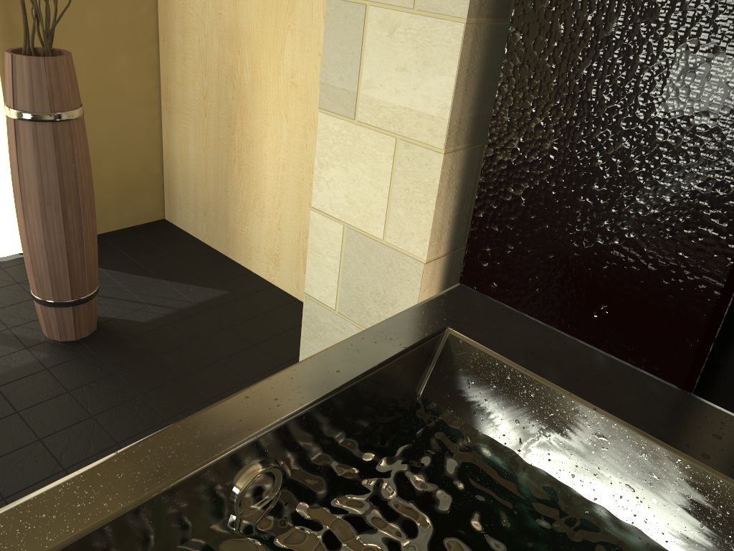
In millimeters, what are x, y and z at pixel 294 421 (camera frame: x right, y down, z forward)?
(-104, 224, 916)

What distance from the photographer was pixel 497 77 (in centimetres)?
165

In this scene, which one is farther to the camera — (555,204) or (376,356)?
(555,204)

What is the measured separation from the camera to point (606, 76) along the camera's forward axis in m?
1.29

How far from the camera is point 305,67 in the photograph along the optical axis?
2.31m

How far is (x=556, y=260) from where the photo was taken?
4.86ft

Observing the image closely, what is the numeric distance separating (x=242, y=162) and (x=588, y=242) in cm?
170

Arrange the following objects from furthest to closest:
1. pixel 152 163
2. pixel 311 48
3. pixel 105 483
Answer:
pixel 152 163
pixel 311 48
pixel 105 483

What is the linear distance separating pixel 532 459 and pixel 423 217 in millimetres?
801

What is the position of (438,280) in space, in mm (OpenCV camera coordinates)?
(204, 43, 1822)

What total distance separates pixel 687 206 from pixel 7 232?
2.58 metres

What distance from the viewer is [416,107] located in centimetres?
161

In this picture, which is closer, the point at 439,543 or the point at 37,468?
the point at 439,543

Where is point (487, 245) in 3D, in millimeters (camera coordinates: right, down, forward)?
(302, -51, 1601)

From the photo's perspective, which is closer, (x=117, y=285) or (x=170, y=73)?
(x=117, y=285)

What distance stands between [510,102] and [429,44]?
10.1 inches

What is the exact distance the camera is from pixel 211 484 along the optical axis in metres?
0.83

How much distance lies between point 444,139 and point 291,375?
83 cm

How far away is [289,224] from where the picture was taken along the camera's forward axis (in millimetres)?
2604

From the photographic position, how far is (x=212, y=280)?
2.76 m

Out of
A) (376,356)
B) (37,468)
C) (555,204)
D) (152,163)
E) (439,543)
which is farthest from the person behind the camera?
(152,163)

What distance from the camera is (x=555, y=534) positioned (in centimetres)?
91

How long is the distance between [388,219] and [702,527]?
3.60 feet
